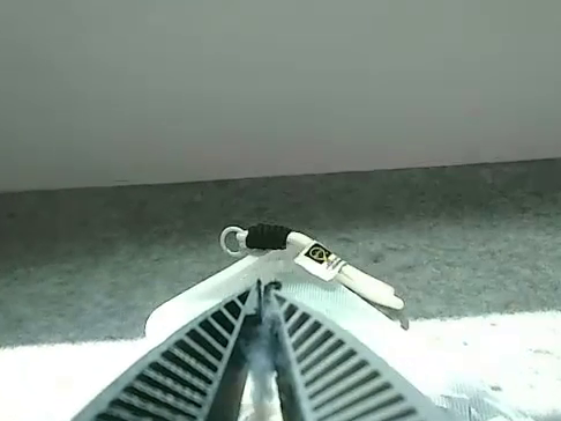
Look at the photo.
(1) Please report how much more distance separates the camera from the point at column 105, row 332 than from the point at column 339, row 404. Report lengths in centimeters.
Solution: 26.0 cm
(2) does the point at column 255, row 49 sit closer to the lens than the point at column 284, row 273 does
Return a boolean.
Solution: false
(3) Range to the point at column 450, row 334, in centimeters?
Solution: 34.1 cm
(4) The point at column 163, row 218 to the point at column 339, row 404, how far, in centimeters?
Solution: 38.7 cm
(5) Depth estimate for the point at column 510, row 193, please. Report lengths in centimeters.
Solution: 47.8 cm
(6) I'd like the distance from the camera to the point at column 163, row 218. Report lengths in centimeters.
Solution: 46.0 cm
(7) What's the 3D distance the point at column 510, row 193 to the point at column 255, row 49, in centimeters?
Solution: 26.3 cm
